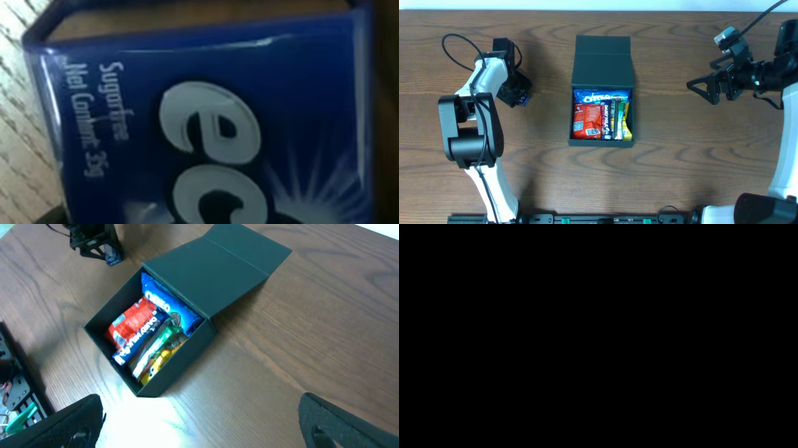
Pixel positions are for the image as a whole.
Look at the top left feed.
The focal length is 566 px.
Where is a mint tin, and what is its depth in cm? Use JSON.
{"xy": [230, 157], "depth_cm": 6.4}
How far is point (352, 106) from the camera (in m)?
0.064
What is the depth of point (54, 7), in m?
0.074
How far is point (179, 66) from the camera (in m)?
0.061
